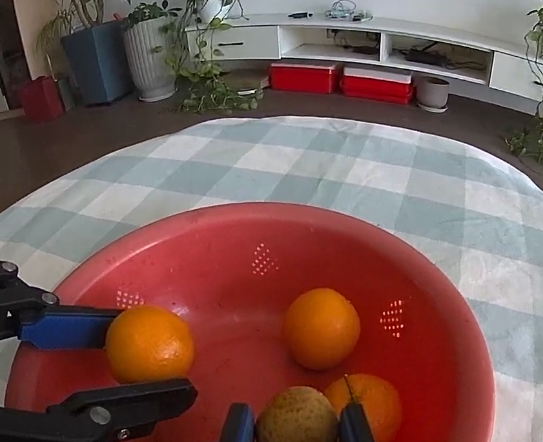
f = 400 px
> Estimate depth: the brownish-green fruit seen at (x=299, y=426). Tell me briefly.
0.107 meters, roughly.
> Find the distance between the spot at pixel (x=411, y=39) and the brownish-green fruit seen at (x=299, y=426). Answer in a sentence.
I'd say 2.102 meters.
> Work out whether the spot at pixel (x=261, y=274) or the spot at pixel (x=166, y=428) is the more distant one. Tell me briefly.
The spot at pixel (x=261, y=274).
> Estimate depth: the spot at pixel (x=298, y=360). Answer in a sentence.
That's 0.189 meters.
> Camera distance of the spot at pixel (x=411, y=39)? Tell me briefly.
1.809 meters, roughly.
